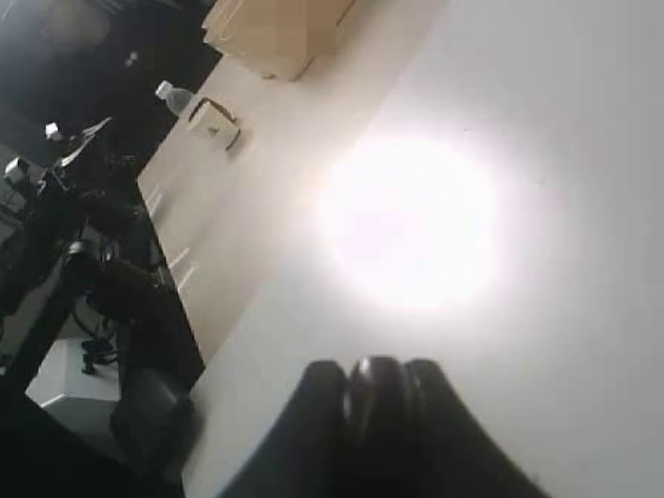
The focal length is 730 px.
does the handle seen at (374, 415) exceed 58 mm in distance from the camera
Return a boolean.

True

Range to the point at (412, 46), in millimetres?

1003 mm

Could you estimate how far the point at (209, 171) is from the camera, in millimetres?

1592 mm

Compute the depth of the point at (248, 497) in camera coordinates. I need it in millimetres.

80 mm

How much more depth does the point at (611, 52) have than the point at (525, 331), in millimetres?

96 mm

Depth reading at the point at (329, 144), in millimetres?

1059 mm

